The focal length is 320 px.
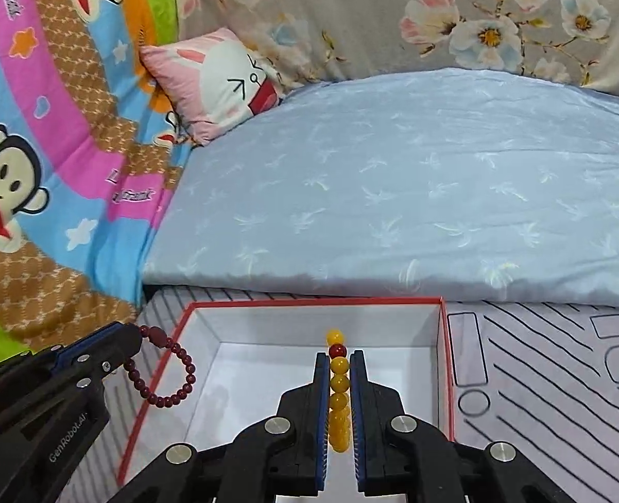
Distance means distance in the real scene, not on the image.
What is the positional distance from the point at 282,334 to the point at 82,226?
1.314ft

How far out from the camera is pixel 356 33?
0.787 m

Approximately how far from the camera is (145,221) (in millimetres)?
476

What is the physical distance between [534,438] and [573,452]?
0.039 m

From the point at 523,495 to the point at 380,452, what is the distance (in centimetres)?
3.5

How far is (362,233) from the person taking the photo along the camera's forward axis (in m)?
0.350

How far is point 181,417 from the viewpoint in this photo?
0.816 ft

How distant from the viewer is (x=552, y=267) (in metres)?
0.244

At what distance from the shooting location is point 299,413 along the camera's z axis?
7.8 cm

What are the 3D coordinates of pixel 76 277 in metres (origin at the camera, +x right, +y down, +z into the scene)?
(-0.347, 0.027, 0.381)

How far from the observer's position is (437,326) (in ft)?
0.781

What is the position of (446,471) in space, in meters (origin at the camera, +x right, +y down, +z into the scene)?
(0.027, 0.044, 0.049)

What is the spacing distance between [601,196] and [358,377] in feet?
1.517

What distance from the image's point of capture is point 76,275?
382 millimetres

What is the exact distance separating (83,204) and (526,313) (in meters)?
0.659

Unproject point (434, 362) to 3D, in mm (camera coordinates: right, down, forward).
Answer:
(106, 94, 246)

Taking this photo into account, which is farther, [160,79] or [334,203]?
[160,79]

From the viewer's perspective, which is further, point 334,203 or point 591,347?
point 334,203

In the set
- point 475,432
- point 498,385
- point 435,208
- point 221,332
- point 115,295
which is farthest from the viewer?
point 115,295

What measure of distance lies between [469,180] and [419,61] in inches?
25.82

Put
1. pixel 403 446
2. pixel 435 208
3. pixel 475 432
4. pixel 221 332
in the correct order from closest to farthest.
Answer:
pixel 403 446
pixel 475 432
pixel 221 332
pixel 435 208

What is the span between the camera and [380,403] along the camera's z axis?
3.15 inches

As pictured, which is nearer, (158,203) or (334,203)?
(334,203)
